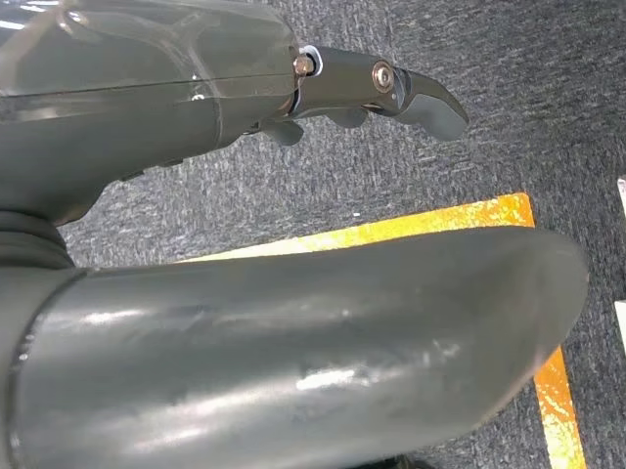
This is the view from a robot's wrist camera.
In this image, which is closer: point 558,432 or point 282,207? point 558,432
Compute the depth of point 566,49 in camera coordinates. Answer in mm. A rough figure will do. 629
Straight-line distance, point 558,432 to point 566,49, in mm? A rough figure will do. 579
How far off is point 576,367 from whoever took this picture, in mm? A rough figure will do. 578
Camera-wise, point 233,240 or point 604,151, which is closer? point 604,151
